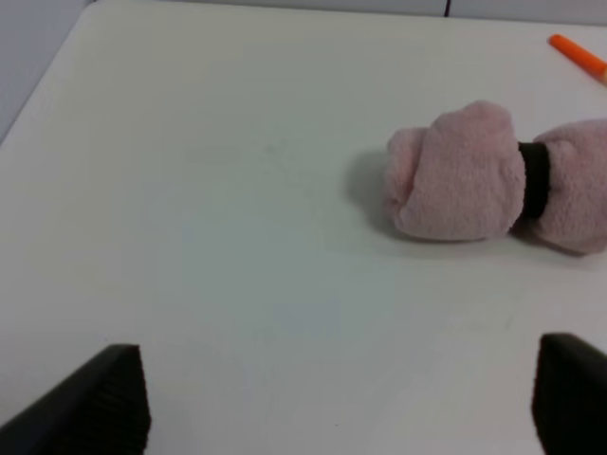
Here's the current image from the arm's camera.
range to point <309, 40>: 64.9 centimeters
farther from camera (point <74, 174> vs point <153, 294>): Point <74, 174>
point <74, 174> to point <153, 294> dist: 15.1 centimeters
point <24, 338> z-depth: 40.4 centimeters
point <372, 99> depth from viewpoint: 58.5 centimeters
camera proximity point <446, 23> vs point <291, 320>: Point <291, 320>
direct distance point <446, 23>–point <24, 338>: 55.2 centimeters
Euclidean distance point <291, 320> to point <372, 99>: 27.1 centimeters
